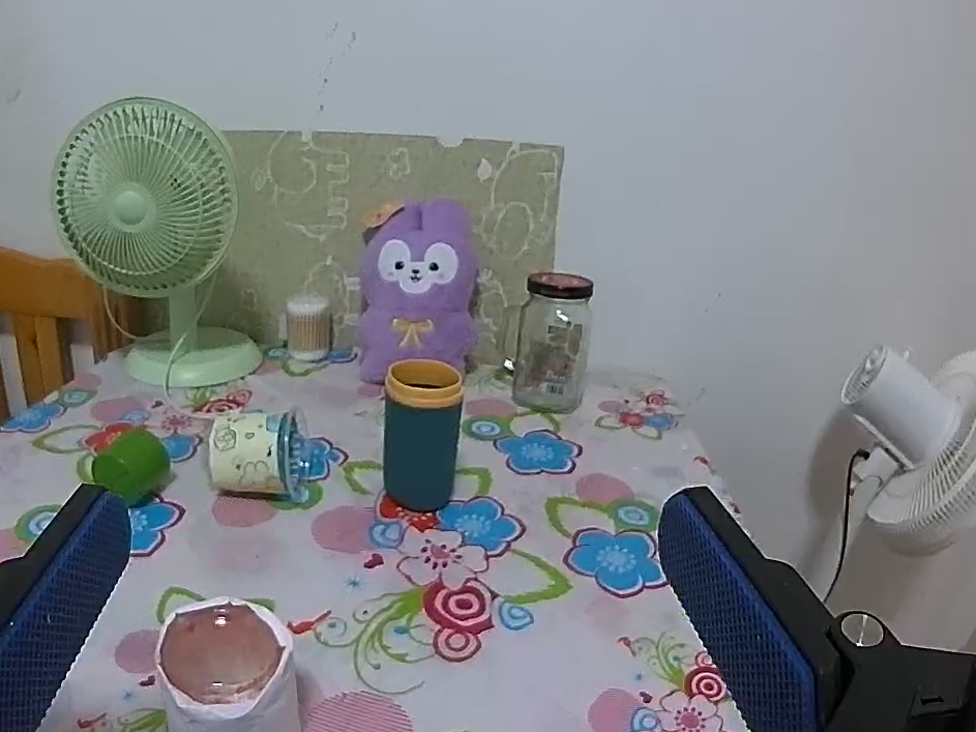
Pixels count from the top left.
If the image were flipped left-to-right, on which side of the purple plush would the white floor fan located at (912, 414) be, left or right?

left

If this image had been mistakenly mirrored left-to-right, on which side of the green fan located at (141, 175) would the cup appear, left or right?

left

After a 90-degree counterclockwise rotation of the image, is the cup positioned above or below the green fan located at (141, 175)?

above

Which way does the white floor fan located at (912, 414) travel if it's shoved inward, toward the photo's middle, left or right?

left

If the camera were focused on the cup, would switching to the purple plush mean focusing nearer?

no

